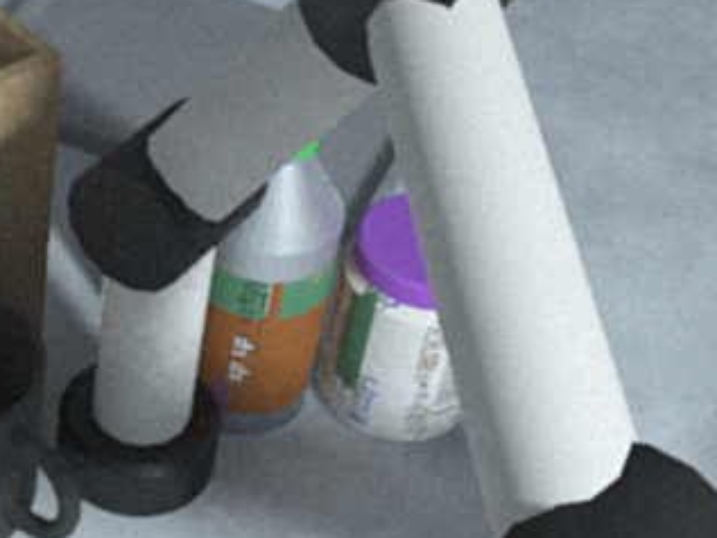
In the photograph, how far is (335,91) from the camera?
58.2cm

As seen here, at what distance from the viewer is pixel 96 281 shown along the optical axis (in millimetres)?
867

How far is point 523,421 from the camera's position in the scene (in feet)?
1.495

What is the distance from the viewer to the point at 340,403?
0.815m

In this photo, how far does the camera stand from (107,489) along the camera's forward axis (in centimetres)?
74.3

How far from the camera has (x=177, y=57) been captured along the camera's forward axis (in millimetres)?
1020

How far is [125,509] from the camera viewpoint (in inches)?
29.53
